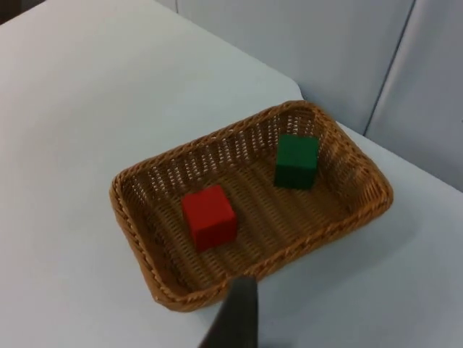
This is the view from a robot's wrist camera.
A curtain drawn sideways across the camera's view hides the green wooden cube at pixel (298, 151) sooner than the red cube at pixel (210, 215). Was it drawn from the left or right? Right
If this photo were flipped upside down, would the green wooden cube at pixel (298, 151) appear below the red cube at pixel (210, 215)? Yes
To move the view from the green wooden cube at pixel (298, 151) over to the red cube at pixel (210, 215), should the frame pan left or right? Left
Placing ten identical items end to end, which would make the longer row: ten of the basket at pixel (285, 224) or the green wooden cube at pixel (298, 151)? The basket
